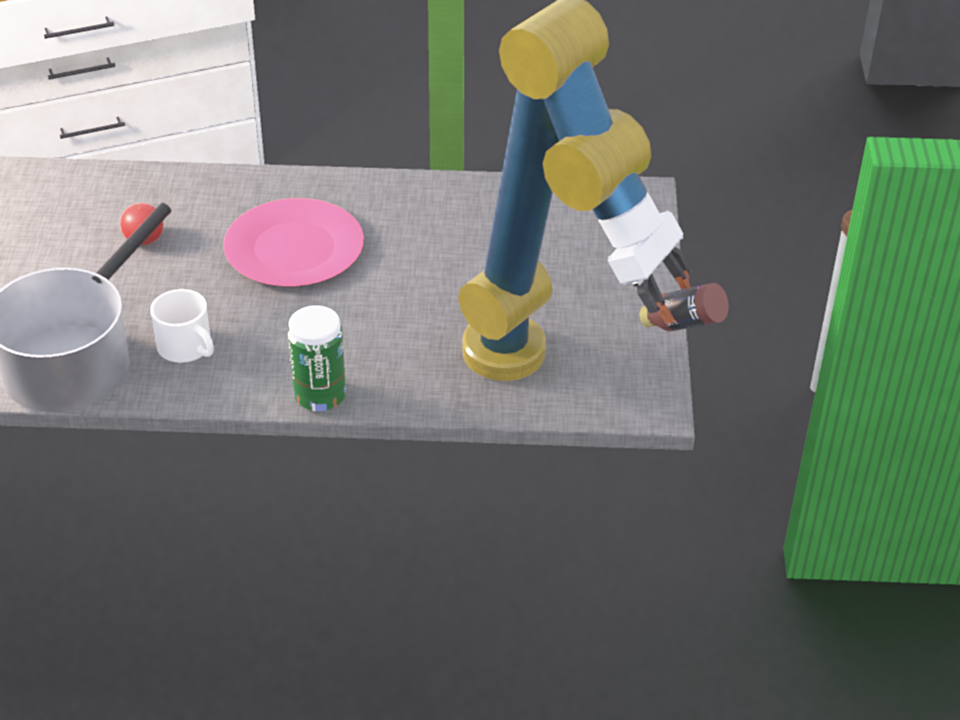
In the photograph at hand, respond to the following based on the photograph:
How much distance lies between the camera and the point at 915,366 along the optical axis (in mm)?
2804

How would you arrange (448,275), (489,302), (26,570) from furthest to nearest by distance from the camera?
1. (26,570)
2. (448,275)
3. (489,302)

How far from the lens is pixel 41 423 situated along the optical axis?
2500mm

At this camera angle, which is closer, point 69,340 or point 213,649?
point 69,340

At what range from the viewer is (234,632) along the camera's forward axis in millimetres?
3086

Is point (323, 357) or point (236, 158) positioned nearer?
point (323, 357)

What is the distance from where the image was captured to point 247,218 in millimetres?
2811

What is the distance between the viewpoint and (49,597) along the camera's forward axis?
3.141 meters

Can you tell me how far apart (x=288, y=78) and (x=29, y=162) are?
61.42 inches

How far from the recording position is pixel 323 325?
7.915ft

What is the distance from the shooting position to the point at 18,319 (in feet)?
8.433

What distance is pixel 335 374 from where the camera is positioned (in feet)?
8.048

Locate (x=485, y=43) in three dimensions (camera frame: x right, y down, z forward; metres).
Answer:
(0.015, -0.863, 4.559)

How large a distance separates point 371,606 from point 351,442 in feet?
1.417

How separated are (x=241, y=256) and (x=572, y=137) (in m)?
0.791

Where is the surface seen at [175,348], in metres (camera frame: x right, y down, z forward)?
(-0.465, -0.018, 2.552)

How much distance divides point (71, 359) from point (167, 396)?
0.162 metres
